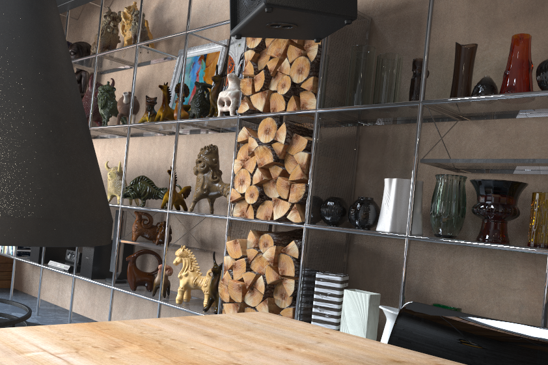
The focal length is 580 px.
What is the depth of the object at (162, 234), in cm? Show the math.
Opposite edges: (164, 221), (162, 244)
Real span: about 15.6 cm
Span in pixels = sqrt((164 - 162)^2 + (244 - 221)^2) = 23 px
Depth = focal length * real span / span in pixels = 580 * 15.6 / 23 = 393.4 cm
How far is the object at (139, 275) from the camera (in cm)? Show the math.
Opposite edges: (148, 249), (149, 291)
Real span: about 29.2 cm
Span in pixels = sqrt((149 - 148)^2 + (291 - 249)^2) = 42 px
Depth = focal length * real span / span in pixels = 580 * 29.2 / 42 = 403.2 cm
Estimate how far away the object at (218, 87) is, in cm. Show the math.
Opposite edges: (221, 73), (209, 116)
Real span: about 27.9 cm
Span in pixels = sqrt((221 - 209)^2 + (116 - 73)^2) = 45 px
Depth = focal length * real span / span in pixels = 580 * 27.9 / 45 = 359.6 cm
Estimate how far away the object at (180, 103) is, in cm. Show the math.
Opposite edges: (182, 82), (182, 119)
Real span: about 24.4 cm
Span in pixels = 119 - 82 = 37 px
Depth = focal length * real span / span in pixels = 580 * 24.4 / 37 = 382.5 cm
